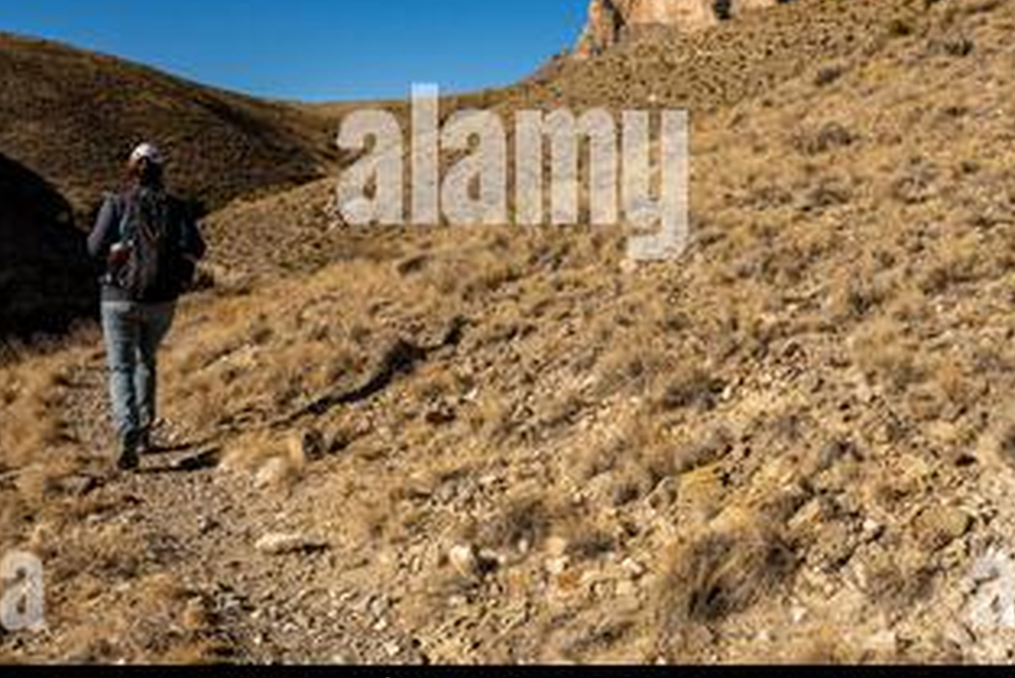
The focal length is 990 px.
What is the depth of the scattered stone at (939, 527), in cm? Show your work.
Endpoints: (912, 524), (973, 524)
True size ≈ 35.7 cm
Size in pixels = 973 − 912 = 61 px
Depth = focal length × true size ÷ size in pixels = 990 × 35.7 ÷ 61 = 579.4 cm
